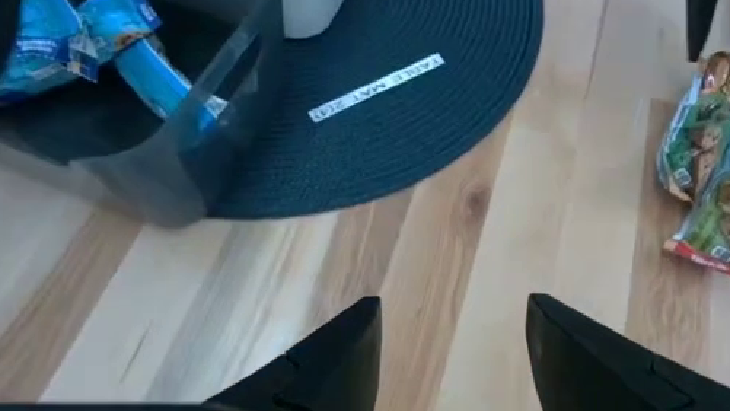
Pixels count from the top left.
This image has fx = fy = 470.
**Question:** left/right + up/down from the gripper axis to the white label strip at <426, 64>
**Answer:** left by 0.3 centimetres; up by 5.6 centimetres

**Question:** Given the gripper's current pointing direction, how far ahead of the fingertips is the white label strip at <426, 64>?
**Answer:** approximately 23.3 centimetres

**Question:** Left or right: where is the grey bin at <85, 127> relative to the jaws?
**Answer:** left

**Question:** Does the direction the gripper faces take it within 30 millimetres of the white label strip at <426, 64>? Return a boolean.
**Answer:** false

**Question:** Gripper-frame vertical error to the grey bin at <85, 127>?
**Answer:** up by 2.3 centimetres

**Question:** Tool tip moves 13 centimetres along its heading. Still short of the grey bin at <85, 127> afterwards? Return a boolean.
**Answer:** true

